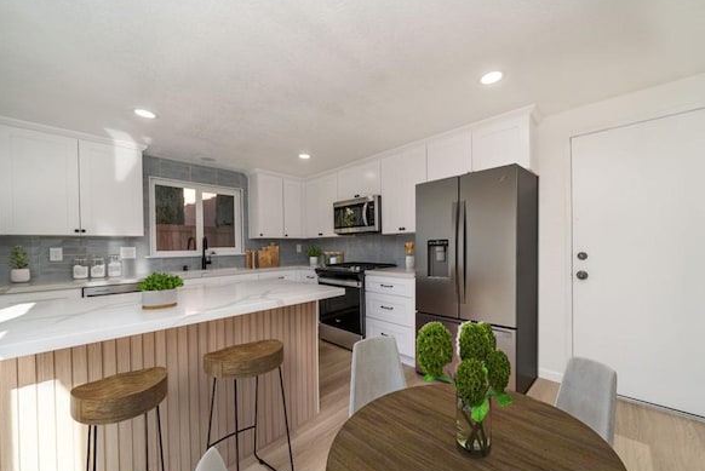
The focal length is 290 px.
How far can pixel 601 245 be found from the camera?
7.40 feet

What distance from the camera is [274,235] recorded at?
177 inches

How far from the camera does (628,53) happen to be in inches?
66.6

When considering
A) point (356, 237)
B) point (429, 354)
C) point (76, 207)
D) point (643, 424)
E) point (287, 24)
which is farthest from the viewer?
point (356, 237)

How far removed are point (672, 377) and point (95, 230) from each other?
5123mm

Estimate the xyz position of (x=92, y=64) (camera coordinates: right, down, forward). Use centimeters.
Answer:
(-155, -102, 185)

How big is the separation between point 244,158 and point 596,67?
138 inches

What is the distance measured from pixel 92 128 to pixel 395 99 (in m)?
2.81

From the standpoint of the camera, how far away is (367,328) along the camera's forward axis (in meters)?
3.30

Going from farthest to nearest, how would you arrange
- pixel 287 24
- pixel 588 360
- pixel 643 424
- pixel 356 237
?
1. pixel 356 237
2. pixel 643 424
3. pixel 287 24
4. pixel 588 360

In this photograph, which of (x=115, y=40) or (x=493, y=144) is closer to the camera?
(x=115, y=40)

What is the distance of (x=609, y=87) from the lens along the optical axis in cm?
207

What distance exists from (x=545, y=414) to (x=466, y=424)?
1.29ft

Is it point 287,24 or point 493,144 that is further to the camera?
point 493,144

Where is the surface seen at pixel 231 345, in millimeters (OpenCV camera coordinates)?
(-712, 663, 1752)

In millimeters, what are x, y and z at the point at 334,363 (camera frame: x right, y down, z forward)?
(-172, 1349, 3009)

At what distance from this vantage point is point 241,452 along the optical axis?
1738mm

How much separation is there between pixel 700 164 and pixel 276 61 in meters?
2.89

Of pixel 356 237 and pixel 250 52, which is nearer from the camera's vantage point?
pixel 250 52

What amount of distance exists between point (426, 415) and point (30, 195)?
3740 millimetres

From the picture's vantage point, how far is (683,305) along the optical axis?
6.28 ft

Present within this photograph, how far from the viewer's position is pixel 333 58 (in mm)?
1767

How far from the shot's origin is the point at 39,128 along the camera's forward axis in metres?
2.78
